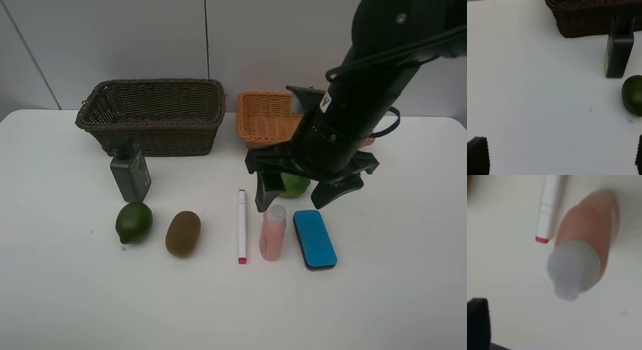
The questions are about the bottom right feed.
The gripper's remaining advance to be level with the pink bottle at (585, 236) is 4.7 cm.
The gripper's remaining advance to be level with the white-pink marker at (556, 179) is 13.9 cm.
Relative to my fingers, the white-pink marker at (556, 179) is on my left.
